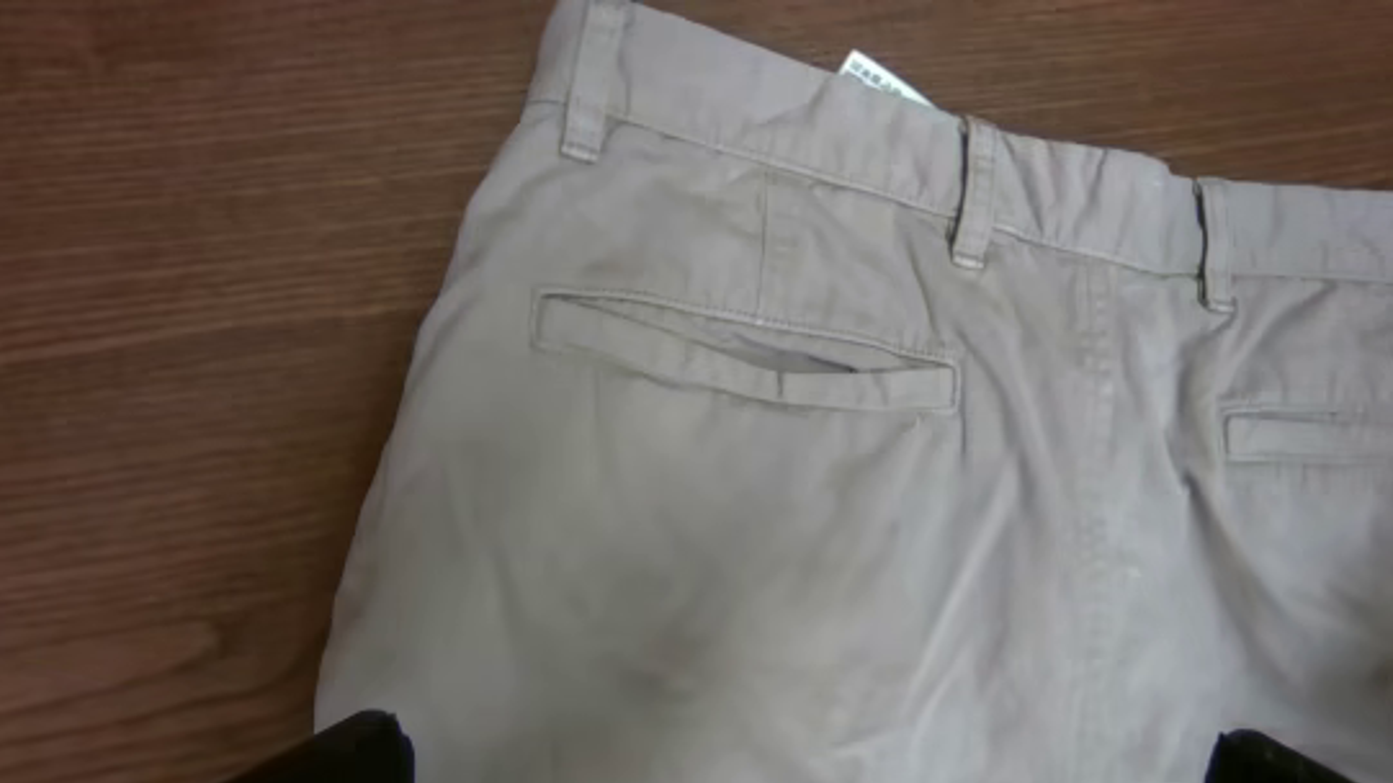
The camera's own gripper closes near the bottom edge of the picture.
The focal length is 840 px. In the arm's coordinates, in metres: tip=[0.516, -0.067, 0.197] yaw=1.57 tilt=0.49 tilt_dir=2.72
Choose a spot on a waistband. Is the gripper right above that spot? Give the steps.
Waistband: pixel (639, 68)
Going straight down, the gripper lands at: (684, 553)
Gap right in the picture ≈ -0.018 m
Gap up in the picture ≈ 0.166 m
Picture right, in the arm's axes = (cos(yaw), sin(yaw)) = (cos(1.57), sin(1.57)) = (0.001, 1.000)
Picture up, in the arm's axes = (-sin(yaw), cos(yaw)) = (-1.000, 0.001)
Move = gap right × picture right + gap up × picture up = -0.018 × (0.001, 1.000) + 0.166 × (-1.000, 0.001) = (-0.166, -0.018) m
New position = tip + move = (0.516, -0.067) + (-0.166, -0.018) = (0.350, -0.085) m
Distance to move = √((-0.166)² + (-0.018)²) = 0.167 m
Lined up (within 0.02 m)? 0.167 ≥ 0.02, so no
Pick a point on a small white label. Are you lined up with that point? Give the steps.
Small white label: pixel (863, 68)
Going straight down, the gripper lands at: (684, 553)
Gap right in the picture ≈ 0.061 m
Gap up in the picture ≈ 0.174 m
Picture right, in the arm's axes = (cos(yaw), sin(yaw)) = (cos(1.57), sin(1.57)) = (0.001, 1.000)
Picture up, in the arm's axes = (-sin(yaw), cos(yaw)) = (-1.000, 0.001)
Move = gap right × picture right + gap up × picture up = 0.061 × (0.001, 1.000) + 0.174 × (-1.000, 0.001) = (-0.174, 0.061) m
New position = tip + move = (0.516, -0.067) + (-0.174, 0.061) = (0.342, -0.006) m
Distance to move = √((-0.174)² + 0.061²) = 0.184 m
Lined up (within 0.02 m)? 0.184 ≥ 0.02, so no
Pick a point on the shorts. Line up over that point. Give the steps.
Shorts: pixel (977, 459)
Going straight down, the gripper lands at: (684, 553)
Gap right in the picture ≈ 0.108 m
Gap up in the picture ≈ 0.034 m
Picture right, in the arm's axes = (cos(yaw), sin(yaw)) = (cos(1.57), sin(1.57)) = (0.001, 1.000)
Picture up, in the arm's axes = (-sin(yaw), cos(yaw)) = (-1.000, 0.001)
Move = gap right × picture right + gap up × picture up = 0.108 × (0.001, 1.000) + 0.034 × (-1.000, 0.001) = (-0.034, 0.108) m
New position = tip + move = (0.516, -0.067) + (-0.034, 0.108) = (0.482, 0.041) m
Distance to move = √((-0.034)² + 0.108²) = 0.113 m
Lined up to begin with (within 0.02 m)? 0.113 ≥ 0.02, so no
